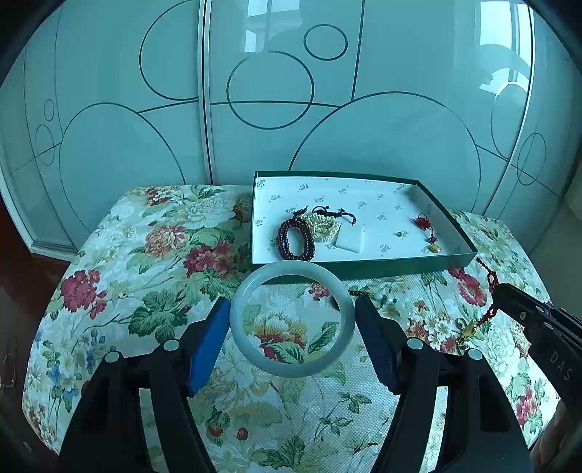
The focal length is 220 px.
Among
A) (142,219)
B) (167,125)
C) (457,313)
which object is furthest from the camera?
(167,125)

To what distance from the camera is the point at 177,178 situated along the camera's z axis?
1.400 feet

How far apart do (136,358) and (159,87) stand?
447mm

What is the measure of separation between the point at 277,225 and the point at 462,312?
0.287 m

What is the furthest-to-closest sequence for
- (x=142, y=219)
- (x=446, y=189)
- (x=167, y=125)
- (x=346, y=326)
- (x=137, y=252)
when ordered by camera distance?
(x=446, y=189)
(x=167, y=125)
(x=142, y=219)
(x=137, y=252)
(x=346, y=326)

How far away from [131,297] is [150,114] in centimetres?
35.2

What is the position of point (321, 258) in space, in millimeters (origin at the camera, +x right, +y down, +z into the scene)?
(35, 19, 275)

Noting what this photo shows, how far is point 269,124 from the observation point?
357 mm

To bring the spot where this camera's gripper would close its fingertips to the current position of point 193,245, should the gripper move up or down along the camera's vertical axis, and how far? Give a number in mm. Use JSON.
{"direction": "up", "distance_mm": 32}

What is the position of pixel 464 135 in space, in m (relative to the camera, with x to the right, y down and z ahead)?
(0.368, -0.232, 0.330)

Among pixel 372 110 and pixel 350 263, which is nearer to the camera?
pixel 350 263

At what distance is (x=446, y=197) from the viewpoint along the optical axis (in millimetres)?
440

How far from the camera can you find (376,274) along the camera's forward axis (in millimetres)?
251

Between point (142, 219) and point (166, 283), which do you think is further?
point (142, 219)

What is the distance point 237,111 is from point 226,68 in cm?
8.7

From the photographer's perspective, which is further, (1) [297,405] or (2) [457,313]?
(2) [457,313]

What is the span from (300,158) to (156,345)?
38.0cm

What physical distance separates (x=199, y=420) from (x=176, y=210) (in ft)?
1.018

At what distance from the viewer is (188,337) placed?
0.078 m

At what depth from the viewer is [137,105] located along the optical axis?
0.302m

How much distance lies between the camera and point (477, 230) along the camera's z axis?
36.2 cm

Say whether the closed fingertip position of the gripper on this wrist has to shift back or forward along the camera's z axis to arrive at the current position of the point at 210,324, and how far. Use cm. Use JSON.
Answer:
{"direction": "back", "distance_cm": 4.1}

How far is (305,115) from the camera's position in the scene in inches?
13.61

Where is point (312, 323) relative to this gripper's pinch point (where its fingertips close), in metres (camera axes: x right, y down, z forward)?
(0.020, 0.045, 0.082)

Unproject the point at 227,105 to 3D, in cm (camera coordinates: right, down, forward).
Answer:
(-11.6, -24.3, 32.8)

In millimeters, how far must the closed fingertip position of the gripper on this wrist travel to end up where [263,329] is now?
92

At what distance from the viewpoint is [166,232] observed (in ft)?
0.944
